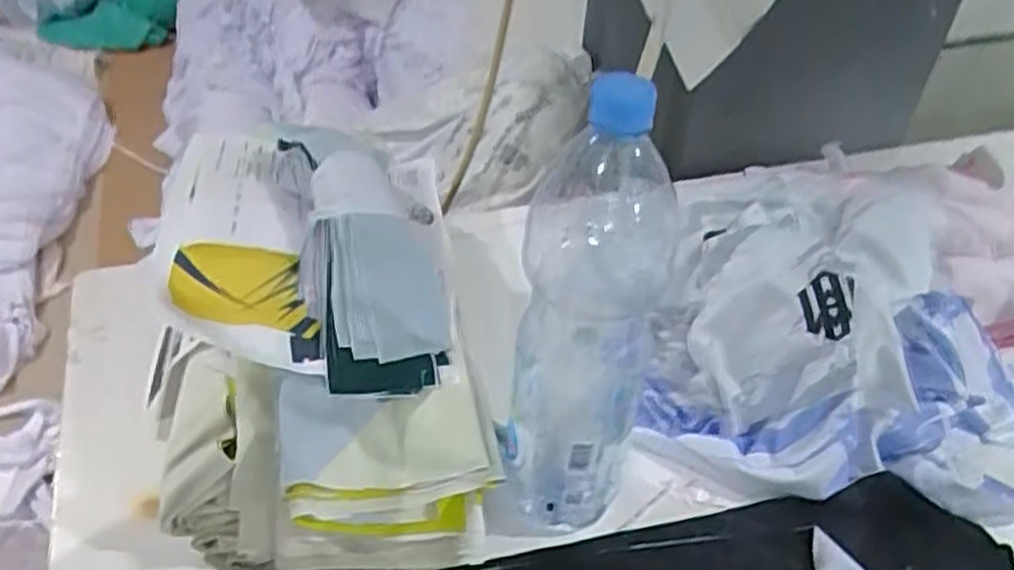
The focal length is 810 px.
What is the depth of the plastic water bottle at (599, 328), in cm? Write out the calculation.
Edge pixels: (642, 77), (532, 524)
Physical size ≈ 28.5 cm
Apparent size = √((642 - 532)² + (524 - 77)²) = 460 px
Distance = focal length × physical size / apparent size = 810 × 28.5 / 460 = 50.2 cm
